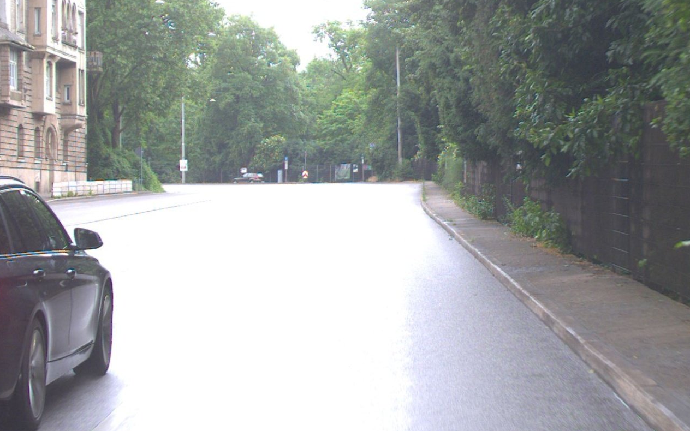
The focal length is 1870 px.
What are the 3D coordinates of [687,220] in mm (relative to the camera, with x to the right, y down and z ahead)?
(3293, 50, 17905)

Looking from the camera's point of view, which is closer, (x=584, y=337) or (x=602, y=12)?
(x=584, y=337)

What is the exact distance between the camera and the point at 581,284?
20.6 meters

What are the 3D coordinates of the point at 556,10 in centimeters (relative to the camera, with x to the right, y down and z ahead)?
(230, -222, 2031)

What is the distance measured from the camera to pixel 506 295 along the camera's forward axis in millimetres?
21245

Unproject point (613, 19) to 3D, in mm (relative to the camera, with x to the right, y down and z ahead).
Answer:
(3384, -2446, 23421)

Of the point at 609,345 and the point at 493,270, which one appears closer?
the point at 609,345

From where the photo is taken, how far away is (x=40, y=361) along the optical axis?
10457 mm

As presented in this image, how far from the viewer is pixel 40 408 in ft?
35.9

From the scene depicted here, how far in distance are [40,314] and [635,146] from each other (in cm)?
1165

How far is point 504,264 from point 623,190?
432cm

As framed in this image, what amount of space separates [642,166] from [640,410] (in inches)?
380

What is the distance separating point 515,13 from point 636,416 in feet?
39.6

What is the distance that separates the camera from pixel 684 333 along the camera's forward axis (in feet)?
48.4

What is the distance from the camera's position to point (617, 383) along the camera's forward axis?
42.2 ft

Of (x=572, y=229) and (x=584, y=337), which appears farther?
(x=572, y=229)

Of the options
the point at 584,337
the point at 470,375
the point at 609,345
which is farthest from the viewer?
the point at 584,337

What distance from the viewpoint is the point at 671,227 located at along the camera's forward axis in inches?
750

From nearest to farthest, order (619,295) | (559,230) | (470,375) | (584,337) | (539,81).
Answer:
(470,375), (584,337), (619,295), (539,81), (559,230)

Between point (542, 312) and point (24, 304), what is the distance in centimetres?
1056

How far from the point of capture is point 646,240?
20708mm

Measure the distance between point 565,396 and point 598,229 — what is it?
43.9 ft

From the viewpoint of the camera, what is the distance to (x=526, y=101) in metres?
25.0
